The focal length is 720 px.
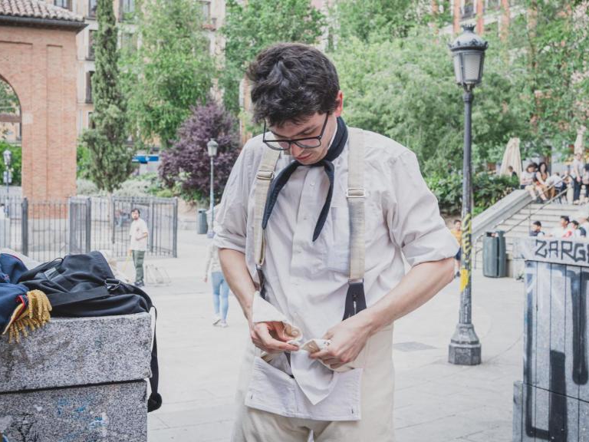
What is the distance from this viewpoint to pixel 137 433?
2.68m

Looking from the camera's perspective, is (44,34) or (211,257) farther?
(44,34)

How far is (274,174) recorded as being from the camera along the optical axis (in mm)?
2435

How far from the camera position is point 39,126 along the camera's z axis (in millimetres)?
23826

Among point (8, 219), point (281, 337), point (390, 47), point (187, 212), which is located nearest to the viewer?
point (281, 337)

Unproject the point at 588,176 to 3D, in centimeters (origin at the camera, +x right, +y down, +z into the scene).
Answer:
(1031, -157, 2562)

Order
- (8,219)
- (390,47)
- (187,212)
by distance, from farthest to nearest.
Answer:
1. (187,212)
2. (390,47)
3. (8,219)

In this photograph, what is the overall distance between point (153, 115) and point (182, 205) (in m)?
11.5

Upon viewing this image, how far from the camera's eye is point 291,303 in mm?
2336

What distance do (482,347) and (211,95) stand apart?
37.8 m

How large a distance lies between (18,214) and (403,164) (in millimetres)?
29683

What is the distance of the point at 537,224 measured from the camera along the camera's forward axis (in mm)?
18652

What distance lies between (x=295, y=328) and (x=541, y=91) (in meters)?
35.7

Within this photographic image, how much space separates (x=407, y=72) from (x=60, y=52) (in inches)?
495

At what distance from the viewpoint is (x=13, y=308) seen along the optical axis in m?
2.35

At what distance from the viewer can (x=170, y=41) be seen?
51.1 m

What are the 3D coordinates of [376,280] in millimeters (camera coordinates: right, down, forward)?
(268, 194, 2366)

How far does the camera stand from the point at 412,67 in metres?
27.6

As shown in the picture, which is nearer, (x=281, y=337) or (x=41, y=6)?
(x=281, y=337)

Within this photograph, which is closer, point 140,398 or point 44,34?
point 140,398

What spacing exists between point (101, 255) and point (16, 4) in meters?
23.5

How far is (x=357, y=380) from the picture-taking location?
2311 millimetres

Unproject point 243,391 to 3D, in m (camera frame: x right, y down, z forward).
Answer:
(-0.18, 0.59, 2.50)
